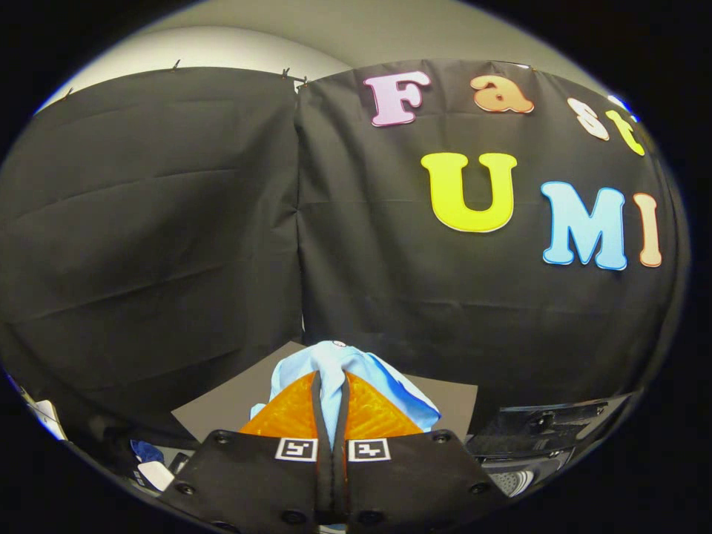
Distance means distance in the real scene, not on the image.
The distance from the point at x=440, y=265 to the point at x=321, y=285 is 17.5 inches.
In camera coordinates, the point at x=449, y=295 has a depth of 30.9 inches.
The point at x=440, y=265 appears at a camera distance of 30.9 inches.
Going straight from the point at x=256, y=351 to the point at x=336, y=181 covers 31.3 inches.
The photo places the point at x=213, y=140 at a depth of 24.6 inches.
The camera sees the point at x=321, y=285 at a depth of 36.2 inches.
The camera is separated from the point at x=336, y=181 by 33.2 inches.
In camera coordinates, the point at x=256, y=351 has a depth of 32.2 inches.
